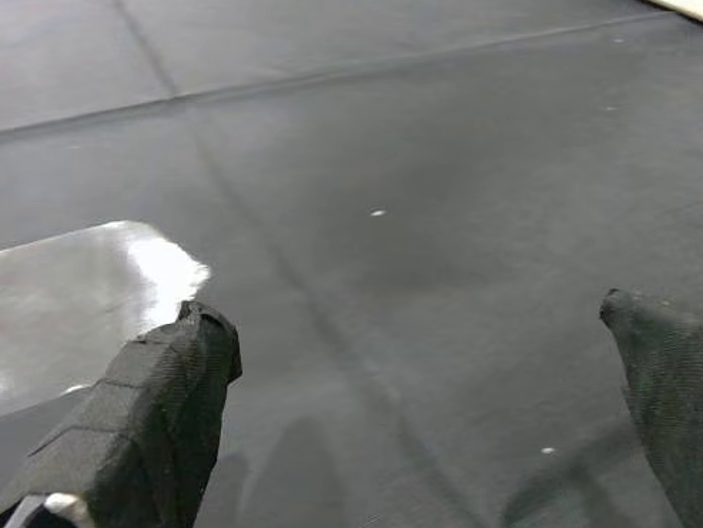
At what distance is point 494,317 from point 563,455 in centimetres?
4.5

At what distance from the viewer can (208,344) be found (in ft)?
0.30

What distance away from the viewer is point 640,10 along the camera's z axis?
1.186ft

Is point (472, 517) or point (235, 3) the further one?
point (235, 3)

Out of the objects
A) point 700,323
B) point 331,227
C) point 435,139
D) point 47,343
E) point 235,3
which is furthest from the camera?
point 235,3

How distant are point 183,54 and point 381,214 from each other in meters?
0.16

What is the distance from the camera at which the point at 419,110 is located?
25.5cm

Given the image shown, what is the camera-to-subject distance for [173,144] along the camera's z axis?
0.23 metres

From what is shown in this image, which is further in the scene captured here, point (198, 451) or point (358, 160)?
point (358, 160)

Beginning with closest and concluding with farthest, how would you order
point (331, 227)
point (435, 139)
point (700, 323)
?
point (700, 323) < point (331, 227) < point (435, 139)

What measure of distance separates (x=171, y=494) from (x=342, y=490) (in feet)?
0.19

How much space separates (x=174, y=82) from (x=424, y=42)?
0.439 feet

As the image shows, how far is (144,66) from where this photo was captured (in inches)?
11.21

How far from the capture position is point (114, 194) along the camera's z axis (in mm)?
206

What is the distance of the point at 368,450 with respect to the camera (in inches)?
5.25

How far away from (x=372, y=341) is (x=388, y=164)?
88mm

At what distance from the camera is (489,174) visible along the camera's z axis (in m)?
0.22

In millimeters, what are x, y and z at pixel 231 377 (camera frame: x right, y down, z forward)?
(-22, 21, 108)

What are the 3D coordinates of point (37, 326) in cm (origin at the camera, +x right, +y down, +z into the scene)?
(-8.3, 1.7, 15.8)

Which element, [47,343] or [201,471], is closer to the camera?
[201,471]

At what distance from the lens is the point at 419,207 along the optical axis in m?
0.20

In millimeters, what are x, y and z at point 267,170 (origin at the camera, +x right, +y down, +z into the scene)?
(-31, -35, 219)

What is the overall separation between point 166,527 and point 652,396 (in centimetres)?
7.2
